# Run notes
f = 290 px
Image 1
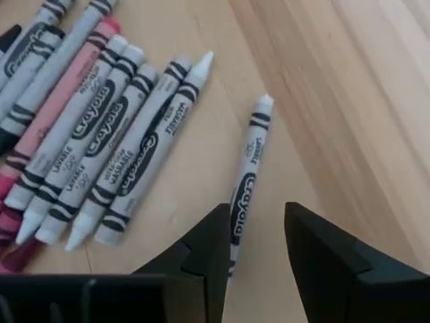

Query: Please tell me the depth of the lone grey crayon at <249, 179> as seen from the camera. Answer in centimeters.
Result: 12 centimetres
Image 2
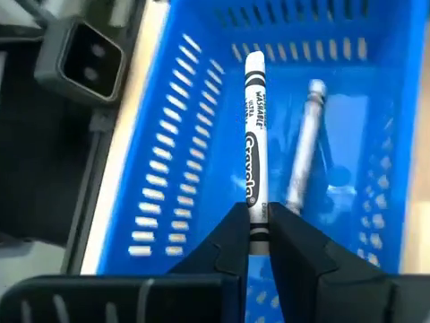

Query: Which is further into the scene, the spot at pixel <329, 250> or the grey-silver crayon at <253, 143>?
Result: the grey-silver crayon at <253, 143>
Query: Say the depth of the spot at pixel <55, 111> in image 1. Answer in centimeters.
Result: 13 centimetres
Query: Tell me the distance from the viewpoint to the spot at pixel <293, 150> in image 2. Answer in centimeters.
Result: 16 centimetres
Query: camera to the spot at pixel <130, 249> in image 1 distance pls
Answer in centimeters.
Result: 12 centimetres
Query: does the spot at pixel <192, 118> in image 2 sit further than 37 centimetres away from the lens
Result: no
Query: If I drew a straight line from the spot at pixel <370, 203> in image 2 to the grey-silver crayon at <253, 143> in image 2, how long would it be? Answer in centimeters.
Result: 6 centimetres
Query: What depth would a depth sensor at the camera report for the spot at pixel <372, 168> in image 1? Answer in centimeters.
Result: 12 centimetres
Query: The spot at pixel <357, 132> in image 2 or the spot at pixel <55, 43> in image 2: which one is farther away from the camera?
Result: the spot at pixel <55, 43> in image 2
